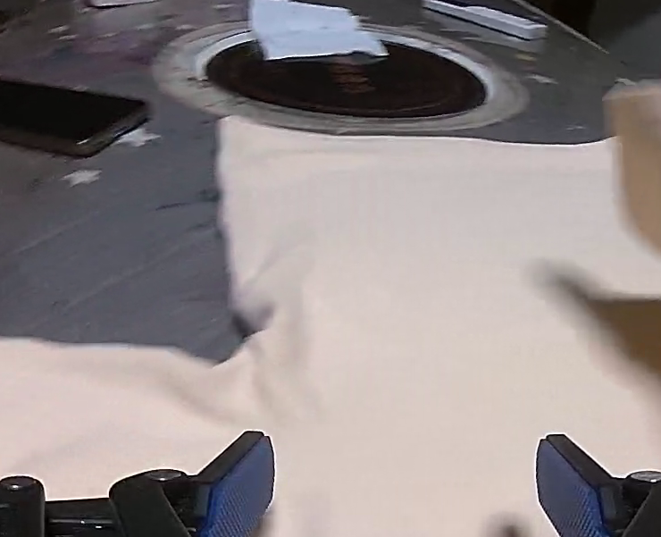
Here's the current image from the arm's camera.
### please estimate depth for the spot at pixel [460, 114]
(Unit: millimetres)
about 486 mm

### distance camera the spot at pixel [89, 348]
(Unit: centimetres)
about 23.2 cm

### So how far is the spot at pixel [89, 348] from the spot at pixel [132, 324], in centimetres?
about 2.6 cm

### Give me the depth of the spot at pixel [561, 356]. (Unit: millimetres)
about 244 mm

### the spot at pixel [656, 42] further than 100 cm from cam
yep

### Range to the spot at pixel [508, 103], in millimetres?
about 515 mm

